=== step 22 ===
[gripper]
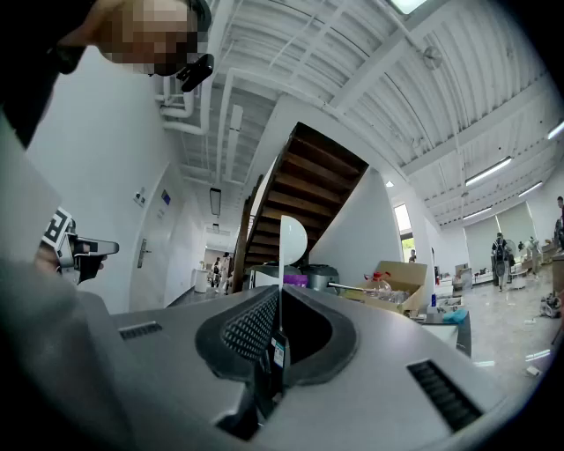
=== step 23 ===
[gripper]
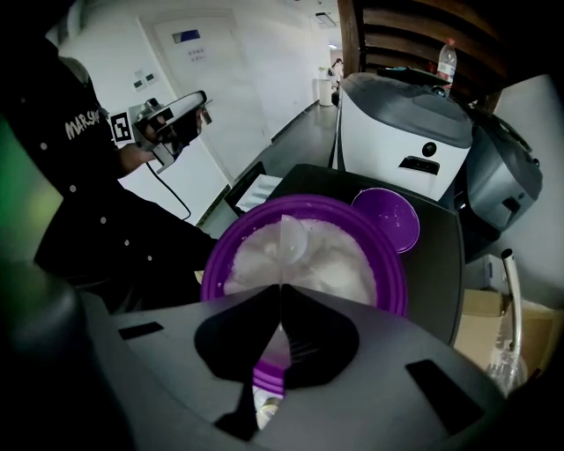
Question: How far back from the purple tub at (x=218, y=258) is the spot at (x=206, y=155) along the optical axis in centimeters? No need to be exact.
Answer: Depth difference is 115 cm.

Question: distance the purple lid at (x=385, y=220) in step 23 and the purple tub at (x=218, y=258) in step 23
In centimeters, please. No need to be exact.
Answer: About 31 cm apart.

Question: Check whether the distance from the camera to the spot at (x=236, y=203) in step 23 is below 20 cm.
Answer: no

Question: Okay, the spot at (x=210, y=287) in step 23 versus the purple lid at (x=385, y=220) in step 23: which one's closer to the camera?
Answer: The spot at (x=210, y=287) in step 23 is closer.

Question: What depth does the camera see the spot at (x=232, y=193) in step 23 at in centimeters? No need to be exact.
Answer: The spot at (x=232, y=193) in step 23 sits about 43 cm away.

